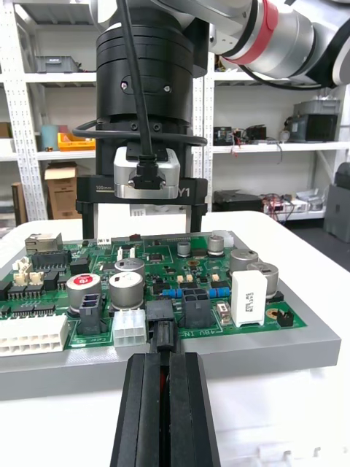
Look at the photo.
Q: Suppose someone rolled the white multi-pin connector directly at the square black socket. Would it head toward the left or right of the photo?
A: Right.
Q: If you cropped inward from the left edge of this photo, which would be cut off first, the white multi-pin connector or the square black socket?
A: The white multi-pin connector.
